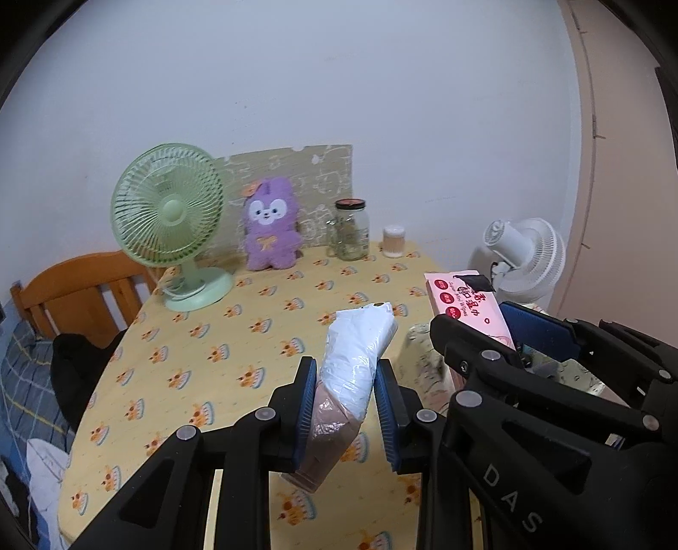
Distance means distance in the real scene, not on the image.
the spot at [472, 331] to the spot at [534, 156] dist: 1041 millimeters.
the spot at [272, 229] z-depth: 583 millimeters.
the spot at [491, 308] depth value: 130 millimeters.
